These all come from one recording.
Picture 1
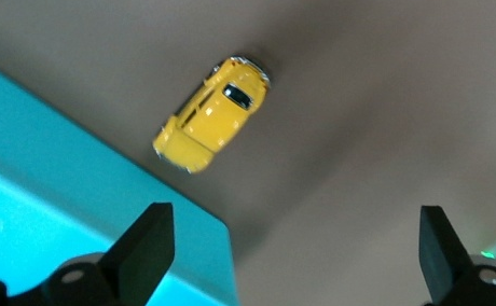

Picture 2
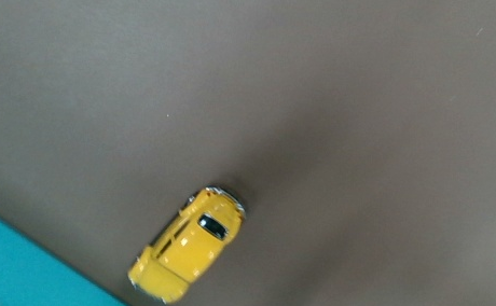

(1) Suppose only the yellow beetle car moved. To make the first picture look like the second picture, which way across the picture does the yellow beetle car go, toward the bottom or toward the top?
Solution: Toward the bottom.
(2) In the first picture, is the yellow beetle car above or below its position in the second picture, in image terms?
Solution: Above.
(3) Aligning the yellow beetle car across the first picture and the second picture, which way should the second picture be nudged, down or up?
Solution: Up.
